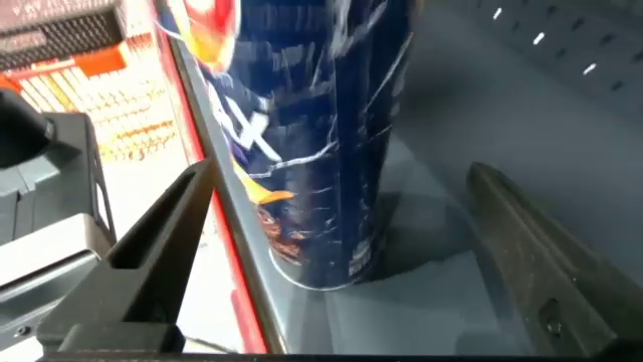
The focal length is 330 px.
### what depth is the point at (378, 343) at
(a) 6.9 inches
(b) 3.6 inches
(a)

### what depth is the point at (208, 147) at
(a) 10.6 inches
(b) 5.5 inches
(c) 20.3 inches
(a)

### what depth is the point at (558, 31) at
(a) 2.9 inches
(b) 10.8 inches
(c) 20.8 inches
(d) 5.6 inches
(b)

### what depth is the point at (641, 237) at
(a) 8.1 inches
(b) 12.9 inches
(a)

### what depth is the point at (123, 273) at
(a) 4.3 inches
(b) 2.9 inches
(b)

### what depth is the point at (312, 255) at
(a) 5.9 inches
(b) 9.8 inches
(a)

